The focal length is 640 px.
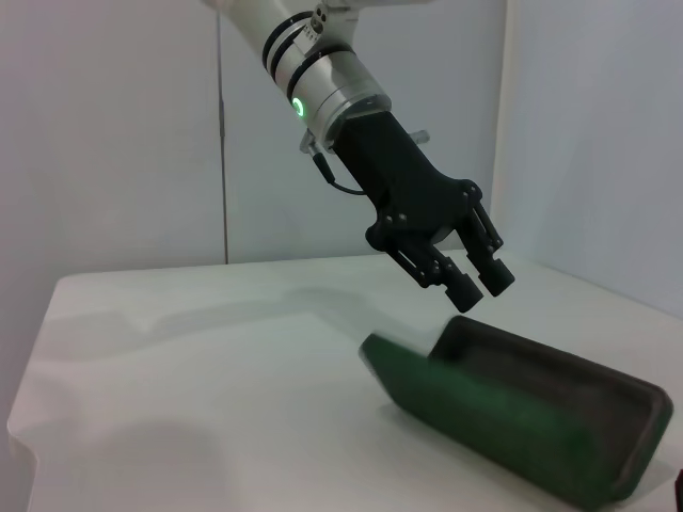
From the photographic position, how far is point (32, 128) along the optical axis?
2.408ft

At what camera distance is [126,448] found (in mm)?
404

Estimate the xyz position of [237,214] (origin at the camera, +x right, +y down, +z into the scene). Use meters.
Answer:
(-0.146, -0.056, 0.846)

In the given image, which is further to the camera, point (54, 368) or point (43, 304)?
point (43, 304)

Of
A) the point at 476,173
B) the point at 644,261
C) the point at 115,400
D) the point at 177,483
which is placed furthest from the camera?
the point at 476,173

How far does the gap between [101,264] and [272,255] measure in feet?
0.706

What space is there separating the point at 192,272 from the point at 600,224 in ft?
1.629

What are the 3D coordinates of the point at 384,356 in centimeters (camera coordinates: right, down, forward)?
(2.5, 6.8, 44.7)

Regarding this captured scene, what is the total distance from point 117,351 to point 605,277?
55.1cm

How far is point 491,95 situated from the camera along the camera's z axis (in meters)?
0.925

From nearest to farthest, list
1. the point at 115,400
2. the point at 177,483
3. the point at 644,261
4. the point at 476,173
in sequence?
the point at 177,483 < the point at 115,400 < the point at 644,261 < the point at 476,173

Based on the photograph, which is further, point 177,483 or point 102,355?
point 102,355

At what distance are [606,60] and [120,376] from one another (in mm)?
618

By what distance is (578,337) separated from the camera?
613 mm

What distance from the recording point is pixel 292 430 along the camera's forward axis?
433 millimetres

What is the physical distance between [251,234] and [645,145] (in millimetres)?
484

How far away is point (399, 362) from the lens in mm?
436

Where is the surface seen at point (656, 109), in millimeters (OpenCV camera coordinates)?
(324, -157, 687)

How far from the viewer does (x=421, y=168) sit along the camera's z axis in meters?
0.417

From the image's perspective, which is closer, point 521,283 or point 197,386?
point 197,386

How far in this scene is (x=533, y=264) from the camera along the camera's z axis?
34.84 inches

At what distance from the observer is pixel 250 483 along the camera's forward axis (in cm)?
37.2

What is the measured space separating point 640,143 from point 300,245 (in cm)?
43.8
